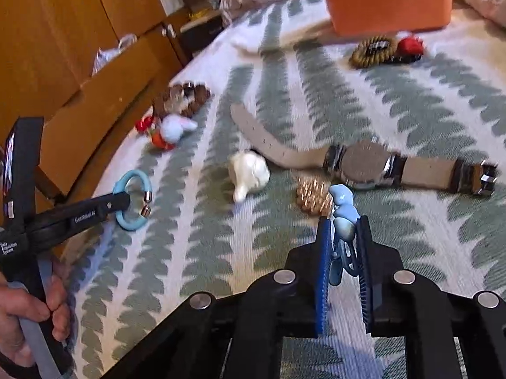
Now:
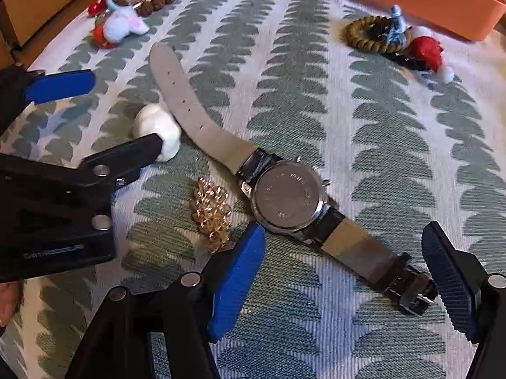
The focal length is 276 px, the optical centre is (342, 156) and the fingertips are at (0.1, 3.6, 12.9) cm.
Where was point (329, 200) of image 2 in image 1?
[392, 153]
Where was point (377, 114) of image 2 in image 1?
[397, 94]
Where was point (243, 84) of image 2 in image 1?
[298, 122]
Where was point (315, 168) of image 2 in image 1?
[374, 141]
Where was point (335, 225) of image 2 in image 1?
[403, 162]
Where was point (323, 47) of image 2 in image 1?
[340, 77]
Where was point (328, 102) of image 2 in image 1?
[362, 103]
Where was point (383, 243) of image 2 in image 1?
[440, 159]
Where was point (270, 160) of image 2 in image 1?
[343, 147]
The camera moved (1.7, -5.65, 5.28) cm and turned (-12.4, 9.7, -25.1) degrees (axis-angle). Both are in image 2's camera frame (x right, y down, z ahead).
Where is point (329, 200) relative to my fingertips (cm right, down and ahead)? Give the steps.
Same point in image 1: (392, 153)
Lens distortion: small
With the camera's turn undone = (392, 153) rotated by (12.4, -9.7, 25.1) degrees = (356, 106)
Shift in y = 106 - 200 = -94 px
Pixels from centre = 106 - 156 = -50 px
Depth = (focal length · move down - pixels from centre · move ahead) / shift = (276 · (-5.65) - (-50) · 5.28) / (-94) = (-1559.4 - (-264)) / (-94) = -1295.4 / (-94) = 13.8 cm
Right of the camera = (x - centre x) · depth / focal length = (329 - 342) · 13.8 / 276 = -0.7 cm
Down from the camera = (y - centre y) · depth / focal length = (200 - 156) · 13.8 / 276 = 2.2 cm
From the fingertips = (right, down, depth) - fingertips = (-0.7, 2.2, 13.8) - (0.1, 3.6, 12.9) = (-0.8, -1.4, 0.9) cm
Between the fingers? maybe
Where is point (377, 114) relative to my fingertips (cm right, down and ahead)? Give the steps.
Same point in image 1: (397, 94)
Lens distortion: small
With the camera's turn undone = (397, 94) rotated by (12.4, -9.7, 25.1) degrees = (388, 53)
Shift in y = 53 - 114 = -61 px
Pixels from centre = 53 - 156 = -103 px
Depth = (focal length · move down - pixels from centre · move ahead) / shift = (276 · (-5.65) - (-103) · 5.28) / (-61) = (-1559.4 - (-543.84)) / (-61) = -1015.56 / (-61) = 16.6 cm
Right of the camera = (x - centre x) · depth / focal length = (377 - 342) · 16.6 / 276 = 2.1 cm
Down from the camera = (y - centre y) · depth / focal length = (114 - 156) · 16.6 / 276 = -2.5 cm
From the fingertips = (right, down, depth) - fingertips = (2.1, -2.5, 16.6) - (0.1, 3.6, 12.9) = (2.0, -6.1, 3.7) cm
Between the fingers? no
